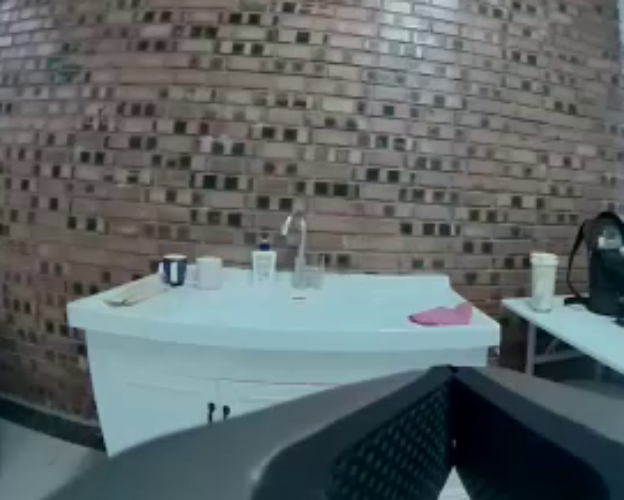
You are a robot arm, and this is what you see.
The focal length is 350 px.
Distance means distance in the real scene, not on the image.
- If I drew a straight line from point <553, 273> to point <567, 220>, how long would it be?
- 43.7 centimeters
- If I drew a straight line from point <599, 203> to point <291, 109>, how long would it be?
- 140.3 centimeters
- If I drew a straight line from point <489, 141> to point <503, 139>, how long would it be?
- 6.6 centimeters
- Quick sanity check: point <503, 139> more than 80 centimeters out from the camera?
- Yes
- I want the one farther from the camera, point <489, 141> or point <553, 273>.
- Point <489, 141>
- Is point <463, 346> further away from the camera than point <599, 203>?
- No
